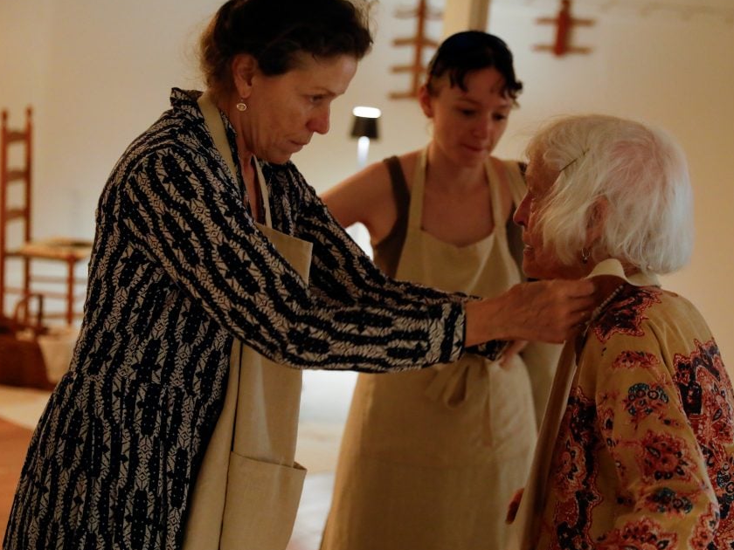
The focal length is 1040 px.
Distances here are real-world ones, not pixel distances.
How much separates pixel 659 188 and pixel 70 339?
189 inches

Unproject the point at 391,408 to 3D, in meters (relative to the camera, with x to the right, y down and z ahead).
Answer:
(0.05, 0.30, 2.37)

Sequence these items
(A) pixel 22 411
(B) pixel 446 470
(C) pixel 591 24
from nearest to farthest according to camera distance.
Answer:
(B) pixel 446 470 < (A) pixel 22 411 < (C) pixel 591 24

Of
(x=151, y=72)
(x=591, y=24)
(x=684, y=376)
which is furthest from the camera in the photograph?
(x=151, y=72)

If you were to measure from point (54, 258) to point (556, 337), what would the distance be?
5321mm

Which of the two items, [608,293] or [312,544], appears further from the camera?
[312,544]

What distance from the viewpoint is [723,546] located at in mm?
1474

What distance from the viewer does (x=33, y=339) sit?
18.9 ft

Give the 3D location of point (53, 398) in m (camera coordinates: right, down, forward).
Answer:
(-0.49, 0.19, 1.65)

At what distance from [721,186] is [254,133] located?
4.65 m

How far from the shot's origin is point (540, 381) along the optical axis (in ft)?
8.50

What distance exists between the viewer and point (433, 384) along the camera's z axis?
2.33 m

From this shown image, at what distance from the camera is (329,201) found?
2.49 m

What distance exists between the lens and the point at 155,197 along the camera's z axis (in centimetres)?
147

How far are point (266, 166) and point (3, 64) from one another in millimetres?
5827

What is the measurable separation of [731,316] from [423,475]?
3973 millimetres

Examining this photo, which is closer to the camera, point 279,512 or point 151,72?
point 279,512

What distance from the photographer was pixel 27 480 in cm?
167

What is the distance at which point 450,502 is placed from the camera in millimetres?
2312

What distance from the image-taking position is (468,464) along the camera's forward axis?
231 cm

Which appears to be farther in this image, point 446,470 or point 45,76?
point 45,76

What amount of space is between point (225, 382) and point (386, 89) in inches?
257

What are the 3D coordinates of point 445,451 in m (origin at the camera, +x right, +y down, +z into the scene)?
(0.17, 0.39, 2.32)
